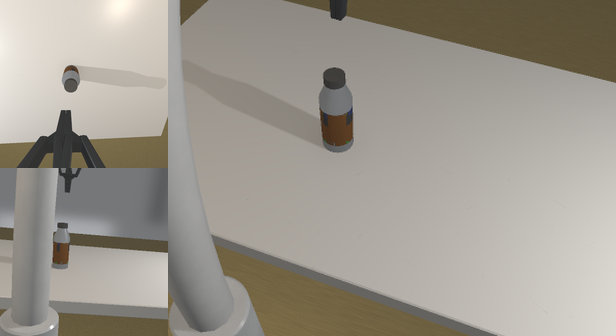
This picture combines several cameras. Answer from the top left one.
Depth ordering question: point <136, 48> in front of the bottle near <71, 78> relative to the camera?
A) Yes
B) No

B)

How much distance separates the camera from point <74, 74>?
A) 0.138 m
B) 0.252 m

B)

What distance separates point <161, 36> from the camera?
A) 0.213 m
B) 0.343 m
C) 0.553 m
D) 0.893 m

B)

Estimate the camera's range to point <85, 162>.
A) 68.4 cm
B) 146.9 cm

B)

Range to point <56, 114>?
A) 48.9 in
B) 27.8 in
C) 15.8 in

C)

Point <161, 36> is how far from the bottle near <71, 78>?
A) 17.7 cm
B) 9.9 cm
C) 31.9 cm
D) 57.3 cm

C)

